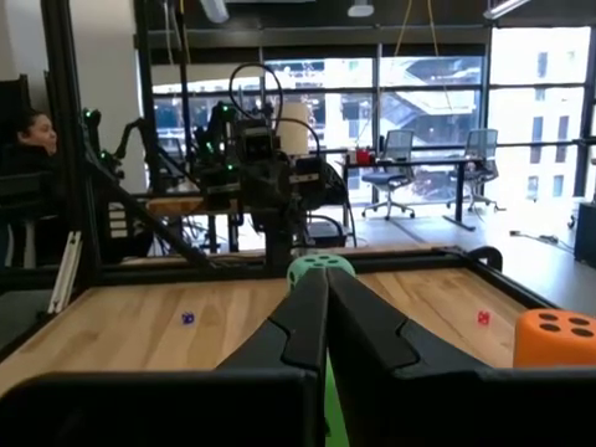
Nearer to camera: the point at (145, 60), or the point at (227, 47)?
The point at (145, 60).
What's the camera's distance to the point at (501, 200), in metres?
About 4.89 m.
Please verify whether the lens is less than 3 m from the point at (301, 81).
No.
